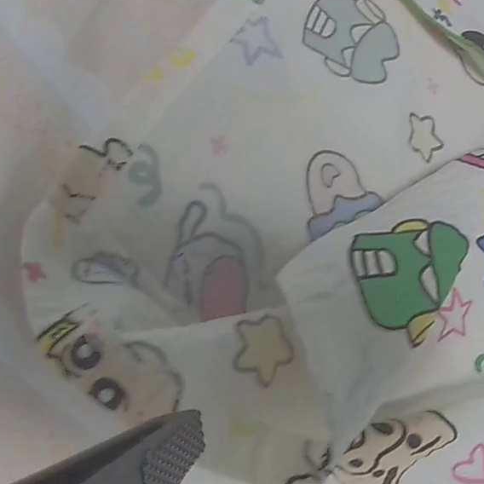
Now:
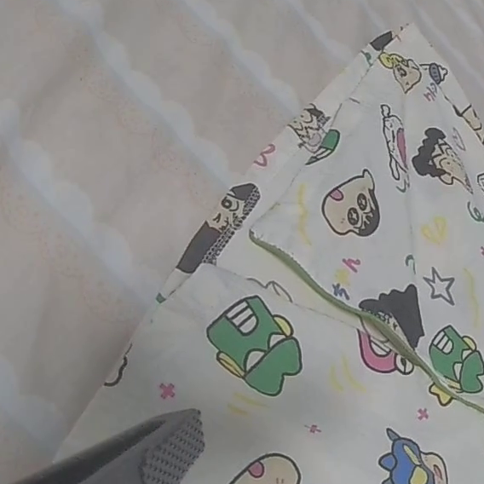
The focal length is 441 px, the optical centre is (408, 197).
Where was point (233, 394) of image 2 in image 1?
[308, 91]
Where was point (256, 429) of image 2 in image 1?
[332, 136]
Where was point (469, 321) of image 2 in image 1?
out of view
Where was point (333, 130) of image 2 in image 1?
out of view
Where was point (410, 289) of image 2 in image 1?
out of view
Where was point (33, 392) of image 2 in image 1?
[80, 64]
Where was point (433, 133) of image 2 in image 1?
out of view
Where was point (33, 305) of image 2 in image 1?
out of view
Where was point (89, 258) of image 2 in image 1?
out of view
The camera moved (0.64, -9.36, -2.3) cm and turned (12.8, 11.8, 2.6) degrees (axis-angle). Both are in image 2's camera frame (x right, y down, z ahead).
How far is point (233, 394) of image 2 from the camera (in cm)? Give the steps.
Match in image 1: (308, 91)
Lens distortion: too large to triangulate
Depth ≈ 18.7 cm
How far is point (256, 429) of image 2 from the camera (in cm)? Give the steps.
Match in image 1: (332, 136)
Lens distortion: too large to triangulate
Depth ≈ 18.9 cm
